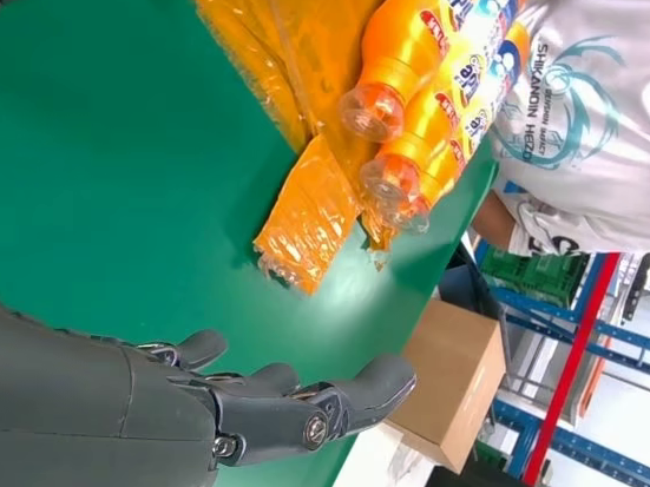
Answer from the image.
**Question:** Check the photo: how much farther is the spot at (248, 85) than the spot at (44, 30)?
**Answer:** 13.2 centimeters

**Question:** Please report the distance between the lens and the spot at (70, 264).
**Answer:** 30.7 centimeters

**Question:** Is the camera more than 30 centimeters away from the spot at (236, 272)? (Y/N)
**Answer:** Y

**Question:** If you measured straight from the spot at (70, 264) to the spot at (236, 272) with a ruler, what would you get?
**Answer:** 15.5 centimeters

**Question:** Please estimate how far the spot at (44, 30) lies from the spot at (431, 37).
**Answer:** 31.5 centimeters

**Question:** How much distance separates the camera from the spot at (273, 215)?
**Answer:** 44.2 centimeters

